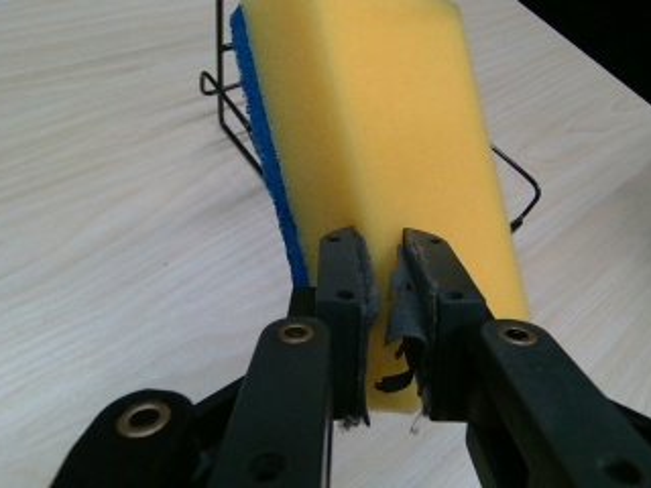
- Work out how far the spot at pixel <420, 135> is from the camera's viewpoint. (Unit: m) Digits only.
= 0.111
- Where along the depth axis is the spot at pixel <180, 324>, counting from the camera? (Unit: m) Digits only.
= 0.255
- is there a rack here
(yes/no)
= Yes
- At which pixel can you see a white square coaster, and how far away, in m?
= No white square coaster visible
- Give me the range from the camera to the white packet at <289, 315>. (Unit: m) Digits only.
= Not in frame
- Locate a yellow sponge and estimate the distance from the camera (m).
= <389, 153>, 0.105 m
